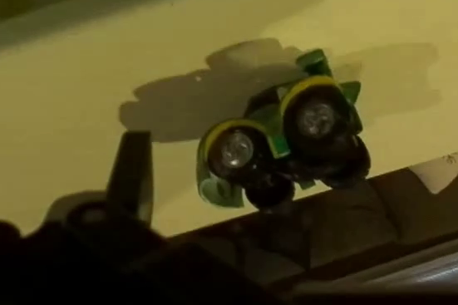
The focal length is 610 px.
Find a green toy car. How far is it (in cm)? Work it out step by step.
Position in the image: (271, 151)
Opposite edges: (197, 158), (356, 110)
Size in pixels = √((356 − 197)² + (158 − 110)²) = 166 px
Physical size ≈ 7.3 cm
Depth = focal length × physical size / size in pixels = 610 × 7.3 / 166 = 26.8 cm
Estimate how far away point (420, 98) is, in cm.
34.3
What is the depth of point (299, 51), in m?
0.274
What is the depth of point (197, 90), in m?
0.282
